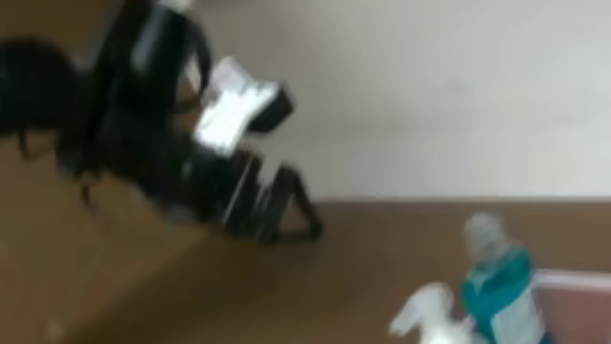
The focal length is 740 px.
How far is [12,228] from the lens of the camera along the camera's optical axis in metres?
1.119

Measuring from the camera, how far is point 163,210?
0.603 m

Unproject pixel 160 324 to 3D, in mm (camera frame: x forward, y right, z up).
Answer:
(1076, -198, -216)

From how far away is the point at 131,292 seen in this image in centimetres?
121.7

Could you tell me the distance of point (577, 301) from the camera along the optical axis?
638mm

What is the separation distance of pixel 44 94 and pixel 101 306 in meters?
0.765

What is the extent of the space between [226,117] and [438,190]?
0.546 meters

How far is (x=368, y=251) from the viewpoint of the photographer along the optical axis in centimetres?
103.6

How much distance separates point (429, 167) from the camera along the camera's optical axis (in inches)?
42.55

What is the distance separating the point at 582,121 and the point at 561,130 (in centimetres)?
3.2

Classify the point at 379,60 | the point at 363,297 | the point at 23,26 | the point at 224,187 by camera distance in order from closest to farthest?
the point at 224,187
the point at 363,297
the point at 379,60
the point at 23,26

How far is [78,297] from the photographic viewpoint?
1.183 metres

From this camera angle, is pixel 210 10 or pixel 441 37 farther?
pixel 210 10

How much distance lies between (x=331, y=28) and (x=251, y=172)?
0.536 meters

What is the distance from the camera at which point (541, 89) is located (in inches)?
35.40

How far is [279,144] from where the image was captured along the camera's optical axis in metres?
1.273

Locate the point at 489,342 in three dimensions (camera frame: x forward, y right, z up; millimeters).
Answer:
(627, 161, -149)

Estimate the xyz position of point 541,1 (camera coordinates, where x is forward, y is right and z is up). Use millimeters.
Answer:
(843, 278, 201)

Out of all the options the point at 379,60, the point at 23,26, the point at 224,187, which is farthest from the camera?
the point at 23,26

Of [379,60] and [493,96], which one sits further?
[379,60]

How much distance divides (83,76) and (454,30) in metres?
0.557

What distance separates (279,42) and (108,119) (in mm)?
652

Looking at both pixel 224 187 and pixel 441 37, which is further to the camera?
pixel 441 37
